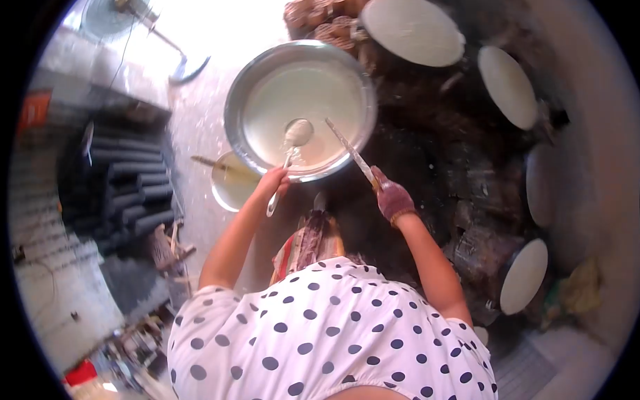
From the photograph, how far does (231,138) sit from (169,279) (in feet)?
4.611

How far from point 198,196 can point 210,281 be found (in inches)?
53.34

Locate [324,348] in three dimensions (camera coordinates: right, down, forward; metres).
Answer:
(0.003, 0.165, 0.194)

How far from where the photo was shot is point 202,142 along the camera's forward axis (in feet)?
4.611

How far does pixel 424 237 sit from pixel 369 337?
0.271m

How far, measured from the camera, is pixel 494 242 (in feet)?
2.477

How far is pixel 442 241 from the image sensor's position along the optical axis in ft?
4.255

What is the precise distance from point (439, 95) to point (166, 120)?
6.602ft

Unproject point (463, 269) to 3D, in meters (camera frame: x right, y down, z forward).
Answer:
(0.784, 0.382, 0.938)

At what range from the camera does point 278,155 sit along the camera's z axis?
86.5 centimetres

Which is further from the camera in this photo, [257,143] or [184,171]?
[184,171]

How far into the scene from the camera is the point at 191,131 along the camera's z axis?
4.650 feet

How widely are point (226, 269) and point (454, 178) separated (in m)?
1.322

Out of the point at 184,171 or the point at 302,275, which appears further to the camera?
the point at 184,171

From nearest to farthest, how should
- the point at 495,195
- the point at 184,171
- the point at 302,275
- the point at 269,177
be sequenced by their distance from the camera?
the point at 302,275
the point at 269,177
the point at 495,195
the point at 184,171

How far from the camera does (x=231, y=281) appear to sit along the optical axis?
38.7cm

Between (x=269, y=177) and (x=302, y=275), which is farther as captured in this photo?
(x=269, y=177)

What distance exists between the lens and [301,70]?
741mm

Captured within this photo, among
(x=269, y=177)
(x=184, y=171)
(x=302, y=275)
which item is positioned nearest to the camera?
(x=302, y=275)

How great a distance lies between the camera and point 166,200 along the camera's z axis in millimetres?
1399

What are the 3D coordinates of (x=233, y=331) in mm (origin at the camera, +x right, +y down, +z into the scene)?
(-102, 150, 197)

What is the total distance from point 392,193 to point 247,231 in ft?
1.102

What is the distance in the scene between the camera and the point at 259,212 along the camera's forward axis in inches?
19.02
